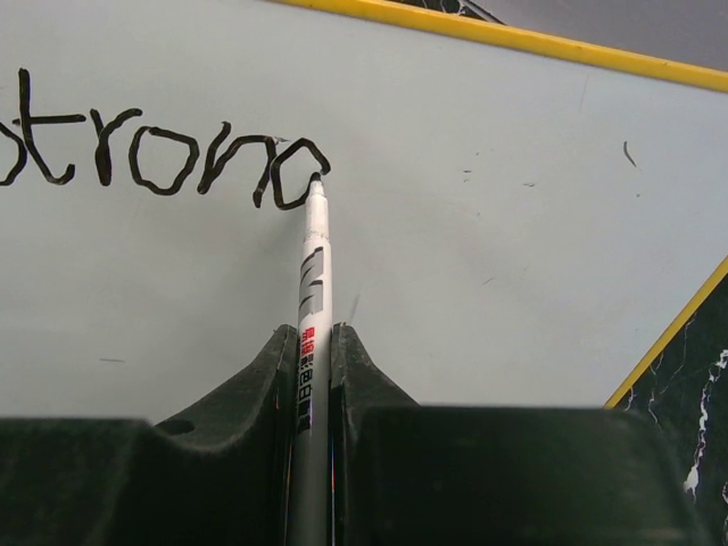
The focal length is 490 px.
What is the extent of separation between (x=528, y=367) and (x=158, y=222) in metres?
0.193

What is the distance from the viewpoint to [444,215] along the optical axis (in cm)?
19.7

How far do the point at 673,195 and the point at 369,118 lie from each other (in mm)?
127

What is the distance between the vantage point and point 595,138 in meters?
0.183

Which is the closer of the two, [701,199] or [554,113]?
[554,113]

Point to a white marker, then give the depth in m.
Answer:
[314,273], 0.154 m

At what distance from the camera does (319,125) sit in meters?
0.170

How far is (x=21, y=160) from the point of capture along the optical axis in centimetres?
16.6

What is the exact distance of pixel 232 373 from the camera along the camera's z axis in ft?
0.801

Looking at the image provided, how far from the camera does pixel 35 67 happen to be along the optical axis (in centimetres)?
14.9

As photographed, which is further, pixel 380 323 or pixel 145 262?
pixel 380 323

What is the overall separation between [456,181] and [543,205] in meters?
0.038

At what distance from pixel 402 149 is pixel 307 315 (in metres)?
0.073

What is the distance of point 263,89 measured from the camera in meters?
0.161

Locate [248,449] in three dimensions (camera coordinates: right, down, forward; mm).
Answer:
(-15, 23, 64)

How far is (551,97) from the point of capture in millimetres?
173

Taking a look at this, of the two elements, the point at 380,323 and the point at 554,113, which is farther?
the point at 380,323

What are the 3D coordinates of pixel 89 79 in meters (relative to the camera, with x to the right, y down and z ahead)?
(-0.088, -0.062, 0.153)
